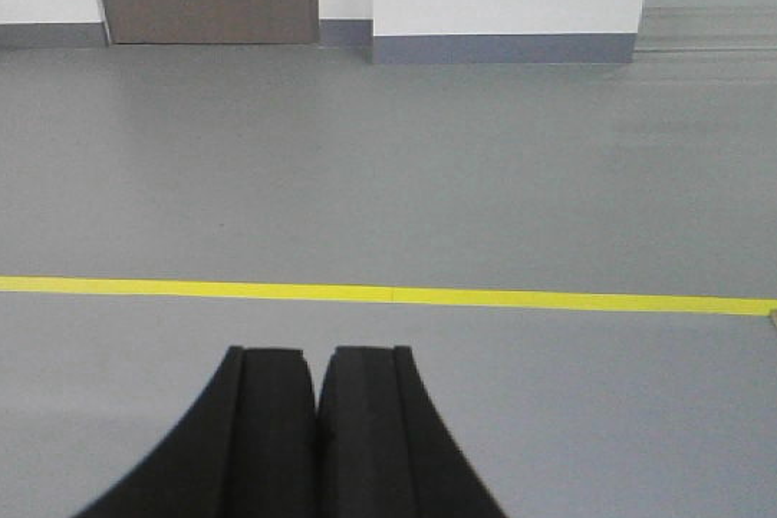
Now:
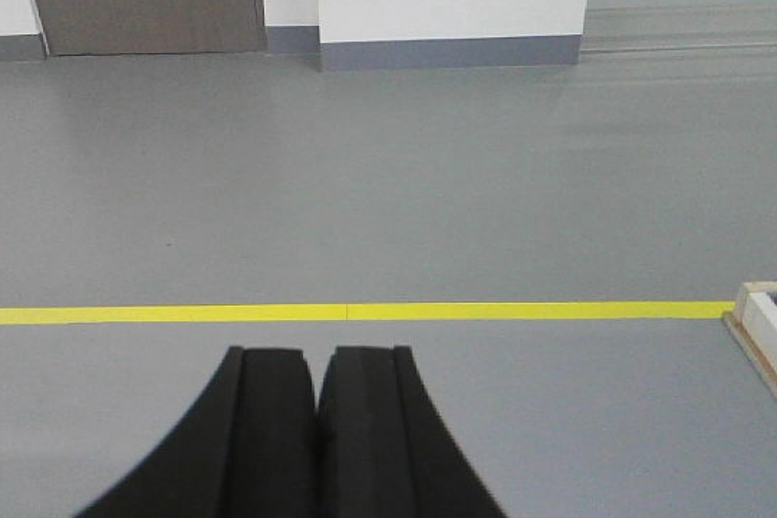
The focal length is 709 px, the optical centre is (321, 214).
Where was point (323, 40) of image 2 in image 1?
[376, 34]
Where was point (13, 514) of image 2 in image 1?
[74, 465]
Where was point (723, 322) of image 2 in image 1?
[770, 319]
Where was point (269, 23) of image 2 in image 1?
[322, 16]
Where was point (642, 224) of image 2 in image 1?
[692, 222]
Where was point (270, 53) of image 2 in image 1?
[323, 45]
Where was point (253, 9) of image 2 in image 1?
[307, 2]
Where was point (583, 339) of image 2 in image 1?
[627, 331]
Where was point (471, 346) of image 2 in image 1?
[514, 333]
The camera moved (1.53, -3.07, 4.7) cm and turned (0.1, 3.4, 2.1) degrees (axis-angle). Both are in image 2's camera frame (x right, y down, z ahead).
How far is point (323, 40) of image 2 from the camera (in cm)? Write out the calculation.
Same point in image 1: (376, 34)
Lens distortion: small
Without the rotation = (376, 34) rotated by (-0.1, -3.4, -2.1) degrees = (327, 35)
Shift in y = 35 - 40 = -5 px, too small to triangulate
Depth ≈ 261.3 cm
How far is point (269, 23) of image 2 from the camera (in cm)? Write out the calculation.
Same point in image 1: (322, 16)
Lens distortion: small
Without the rotation = (322, 16) rotated by (-0.1, -3.4, -2.1) degrees = (273, 18)
Shift in y = 18 - 23 = -5 px, too small to triangulate
Depth ≈ 282.5 cm
